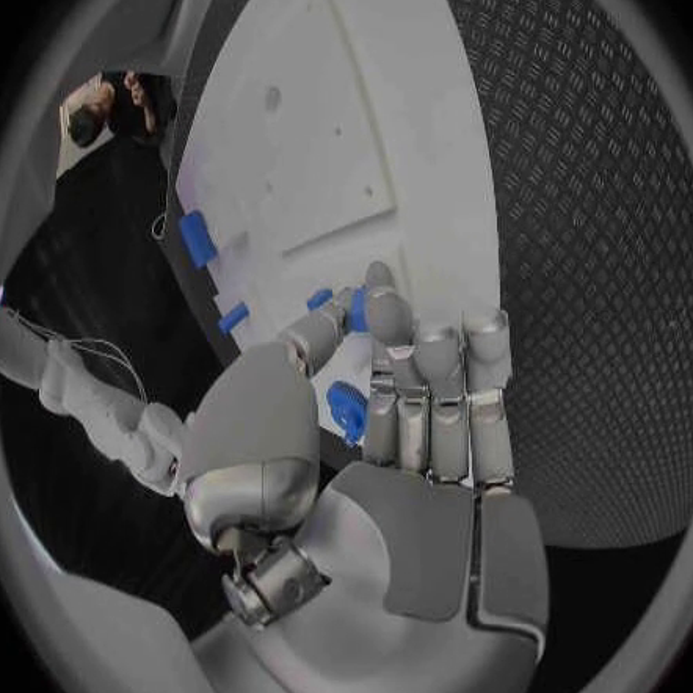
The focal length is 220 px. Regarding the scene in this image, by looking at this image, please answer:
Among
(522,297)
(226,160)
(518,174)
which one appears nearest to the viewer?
(518,174)

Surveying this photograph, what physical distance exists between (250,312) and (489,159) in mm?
277

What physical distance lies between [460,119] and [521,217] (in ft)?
0.156

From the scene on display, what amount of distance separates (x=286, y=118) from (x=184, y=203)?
28.3 cm

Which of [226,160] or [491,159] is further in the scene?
[226,160]

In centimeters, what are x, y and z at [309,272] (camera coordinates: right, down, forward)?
(-2.9, -4.6, 15.9)

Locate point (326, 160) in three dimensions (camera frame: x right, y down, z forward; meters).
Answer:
(-0.012, -0.086, 0.105)

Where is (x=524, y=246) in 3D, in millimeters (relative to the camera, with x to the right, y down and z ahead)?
(90, -41, 80)

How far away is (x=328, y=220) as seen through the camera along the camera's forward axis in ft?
0.410

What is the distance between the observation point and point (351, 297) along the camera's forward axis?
13.0 cm

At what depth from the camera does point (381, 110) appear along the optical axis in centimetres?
8.2

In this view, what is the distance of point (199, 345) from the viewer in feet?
2.460

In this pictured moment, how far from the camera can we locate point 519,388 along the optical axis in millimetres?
119

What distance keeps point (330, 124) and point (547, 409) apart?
20.9cm

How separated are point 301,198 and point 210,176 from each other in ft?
0.459

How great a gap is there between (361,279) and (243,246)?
6.12 inches

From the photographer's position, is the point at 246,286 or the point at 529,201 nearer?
the point at 529,201

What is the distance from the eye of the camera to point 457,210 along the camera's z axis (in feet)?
0.294

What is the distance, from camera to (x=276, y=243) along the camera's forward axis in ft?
0.548

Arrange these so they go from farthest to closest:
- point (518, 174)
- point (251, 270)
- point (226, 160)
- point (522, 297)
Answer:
point (251, 270), point (226, 160), point (522, 297), point (518, 174)

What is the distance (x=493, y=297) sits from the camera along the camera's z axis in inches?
3.93

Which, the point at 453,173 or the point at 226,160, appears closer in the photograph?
the point at 453,173

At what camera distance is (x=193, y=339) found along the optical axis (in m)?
0.731
